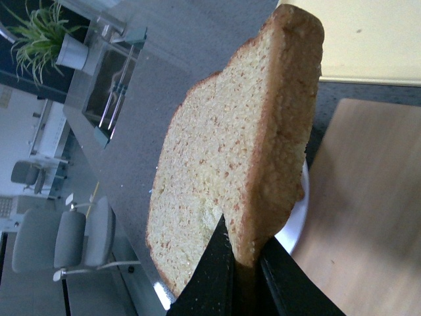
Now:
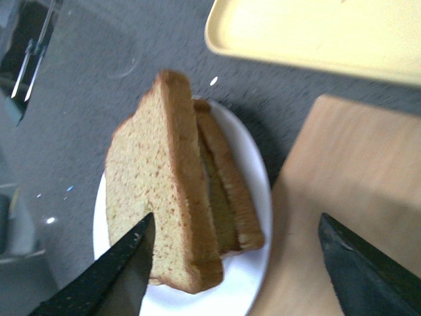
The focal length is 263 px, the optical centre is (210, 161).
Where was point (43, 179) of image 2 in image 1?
[128, 186]
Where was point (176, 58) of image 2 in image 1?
hidden
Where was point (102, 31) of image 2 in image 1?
[175, 69]
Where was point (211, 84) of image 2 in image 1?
hidden
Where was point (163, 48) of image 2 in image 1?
hidden
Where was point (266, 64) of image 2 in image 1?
hidden
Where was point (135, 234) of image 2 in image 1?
on the gripper
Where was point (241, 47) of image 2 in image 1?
hidden
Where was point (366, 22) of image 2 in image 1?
[374, 46]
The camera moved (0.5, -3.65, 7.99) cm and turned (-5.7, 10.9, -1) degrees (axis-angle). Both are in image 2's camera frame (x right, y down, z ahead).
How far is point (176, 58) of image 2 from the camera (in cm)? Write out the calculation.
Match in image 1: hidden, so can't triangulate
Depth ≈ 28.5 cm
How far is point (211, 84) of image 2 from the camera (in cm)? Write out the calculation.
Match in image 1: hidden, so can't triangulate
Depth ≈ 24.3 cm
